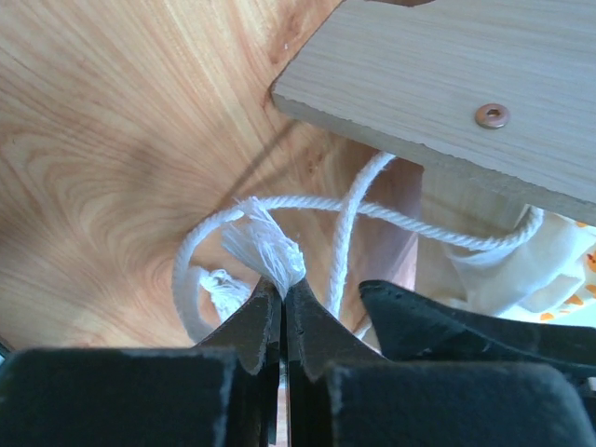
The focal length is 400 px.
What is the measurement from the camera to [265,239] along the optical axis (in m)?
0.12

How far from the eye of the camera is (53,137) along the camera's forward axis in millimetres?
119

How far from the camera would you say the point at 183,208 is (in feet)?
0.59

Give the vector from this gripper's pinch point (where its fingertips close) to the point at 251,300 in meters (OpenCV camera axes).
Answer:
(-0.007, 0.001, -0.043)

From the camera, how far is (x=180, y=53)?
0.14 metres

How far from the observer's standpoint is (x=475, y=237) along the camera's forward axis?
20.1 centimetres

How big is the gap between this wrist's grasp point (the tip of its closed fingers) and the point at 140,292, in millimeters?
74

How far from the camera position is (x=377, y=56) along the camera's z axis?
0.19m

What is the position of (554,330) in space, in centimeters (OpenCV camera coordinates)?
(12.3, 5.1, 19.5)

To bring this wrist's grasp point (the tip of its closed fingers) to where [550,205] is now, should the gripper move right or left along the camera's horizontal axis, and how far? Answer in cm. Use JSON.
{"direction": "right", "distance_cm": 9.4}

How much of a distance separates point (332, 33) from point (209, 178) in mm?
96

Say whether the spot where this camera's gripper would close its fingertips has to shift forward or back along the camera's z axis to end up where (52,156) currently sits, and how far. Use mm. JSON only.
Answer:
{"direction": "back", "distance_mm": 28}

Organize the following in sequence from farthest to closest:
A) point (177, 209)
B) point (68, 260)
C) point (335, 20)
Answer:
1. point (335, 20)
2. point (177, 209)
3. point (68, 260)

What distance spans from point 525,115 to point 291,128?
11.5cm

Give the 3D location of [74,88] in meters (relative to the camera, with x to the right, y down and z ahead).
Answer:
(-0.067, -0.040, 0.118)

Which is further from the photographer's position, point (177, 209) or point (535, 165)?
point (177, 209)

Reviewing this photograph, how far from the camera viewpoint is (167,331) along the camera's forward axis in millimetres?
207

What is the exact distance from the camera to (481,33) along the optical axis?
0.18 m

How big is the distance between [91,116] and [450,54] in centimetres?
14.7

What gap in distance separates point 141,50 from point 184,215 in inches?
2.91

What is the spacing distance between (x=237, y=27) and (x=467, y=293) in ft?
0.65

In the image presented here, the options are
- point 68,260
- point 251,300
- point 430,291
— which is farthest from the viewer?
point 430,291

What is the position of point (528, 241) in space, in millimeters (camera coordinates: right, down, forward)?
(115, 9, 202)

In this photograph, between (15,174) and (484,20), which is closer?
(15,174)

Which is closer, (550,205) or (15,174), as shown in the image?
(15,174)

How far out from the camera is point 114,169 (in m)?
0.14

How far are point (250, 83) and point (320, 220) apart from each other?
14.8 centimetres
